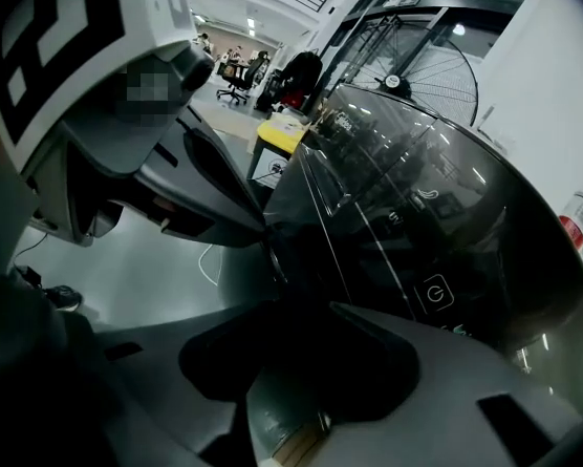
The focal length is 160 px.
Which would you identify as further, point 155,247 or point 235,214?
point 155,247

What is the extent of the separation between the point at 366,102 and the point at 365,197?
0.384 feet

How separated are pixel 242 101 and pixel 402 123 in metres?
4.02

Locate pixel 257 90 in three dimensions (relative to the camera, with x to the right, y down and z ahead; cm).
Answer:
(-109.5, -424.7, 373.3)

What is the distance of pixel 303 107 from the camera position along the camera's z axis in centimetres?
255.5

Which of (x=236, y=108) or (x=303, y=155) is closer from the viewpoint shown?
(x=303, y=155)

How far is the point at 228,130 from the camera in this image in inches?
68.29

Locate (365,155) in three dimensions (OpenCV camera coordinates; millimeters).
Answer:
(67, -71, 127)

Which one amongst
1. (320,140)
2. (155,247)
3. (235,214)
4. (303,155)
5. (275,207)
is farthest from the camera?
(155,247)

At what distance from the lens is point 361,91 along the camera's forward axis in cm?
14.2

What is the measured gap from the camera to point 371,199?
0.378 ft

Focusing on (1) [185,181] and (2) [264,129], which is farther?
(2) [264,129]

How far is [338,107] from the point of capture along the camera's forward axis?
0.18 metres

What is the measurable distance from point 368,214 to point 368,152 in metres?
0.06

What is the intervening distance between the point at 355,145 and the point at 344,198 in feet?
0.19

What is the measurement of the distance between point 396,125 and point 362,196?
6.9 centimetres

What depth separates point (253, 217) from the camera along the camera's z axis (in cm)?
12.2

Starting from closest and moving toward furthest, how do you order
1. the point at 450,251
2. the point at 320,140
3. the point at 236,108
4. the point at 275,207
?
1. the point at 450,251
2. the point at 320,140
3. the point at 275,207
4. the point at 236,108

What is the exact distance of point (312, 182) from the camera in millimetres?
200

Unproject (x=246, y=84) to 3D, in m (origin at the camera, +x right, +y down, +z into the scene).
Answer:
(-0.929, -2.902, 2.363)

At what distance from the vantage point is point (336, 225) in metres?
0.15

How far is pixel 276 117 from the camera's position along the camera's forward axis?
1.02 metres

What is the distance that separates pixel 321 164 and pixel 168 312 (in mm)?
847
